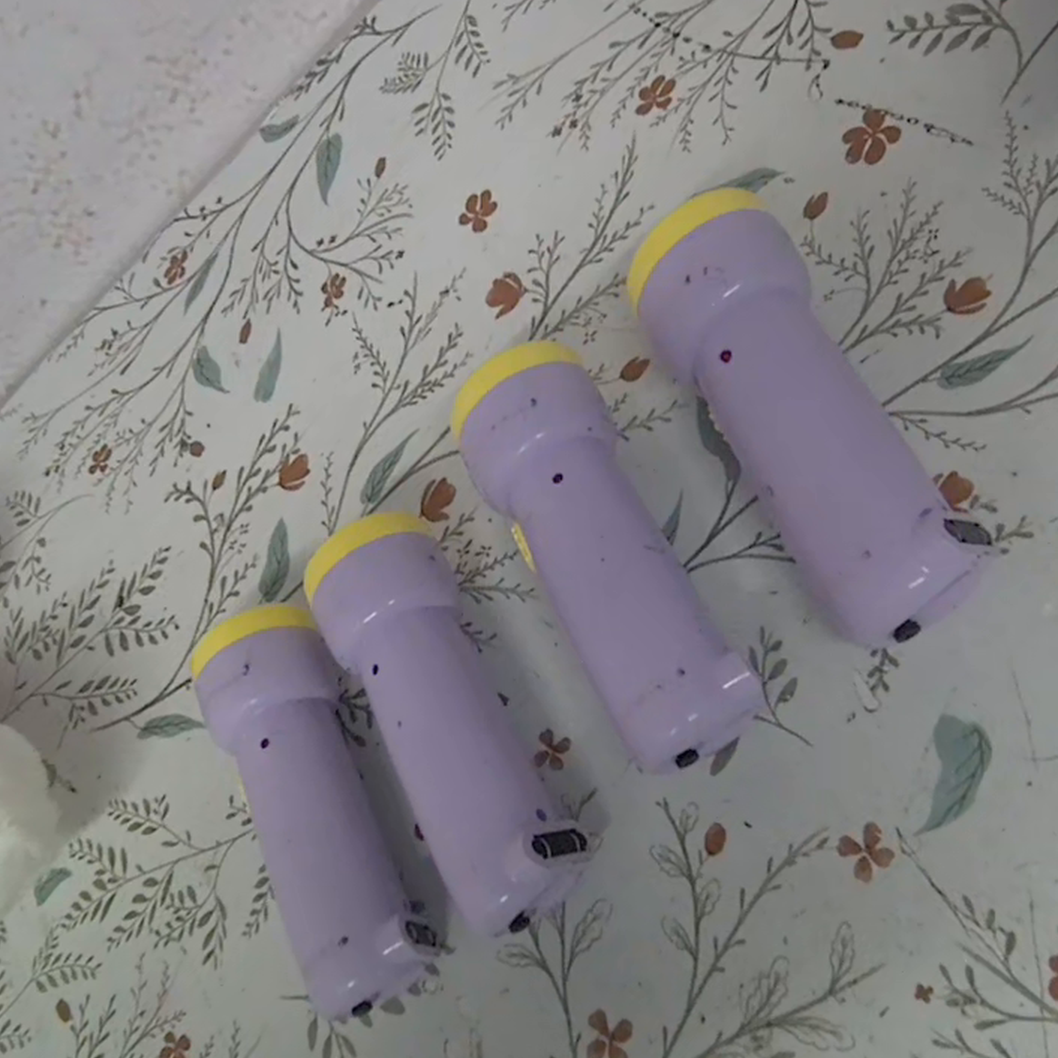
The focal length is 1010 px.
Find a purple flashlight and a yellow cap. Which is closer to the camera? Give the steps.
Purple flashlight: pixel (720, 289), depth ≈ 26.5 cm
Yellow cap: pixel (381, 526), depth ≈ 31.1 cm
Depths: 26.5 < 31.1
Closer to the camera: purple flashlight
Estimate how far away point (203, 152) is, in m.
0.502
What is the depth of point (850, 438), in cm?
24.4
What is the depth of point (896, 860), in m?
0.244
